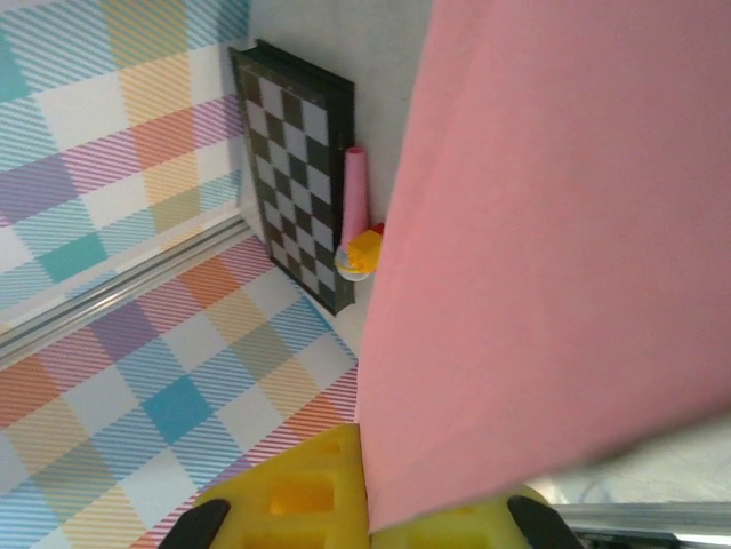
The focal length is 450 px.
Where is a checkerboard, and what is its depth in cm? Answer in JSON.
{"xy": [295, 103], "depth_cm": 49.3}
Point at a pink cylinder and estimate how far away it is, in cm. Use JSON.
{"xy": [356, 157], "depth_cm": 50.2}
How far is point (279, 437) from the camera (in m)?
0.797
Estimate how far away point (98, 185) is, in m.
0.616
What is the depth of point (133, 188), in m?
0.665
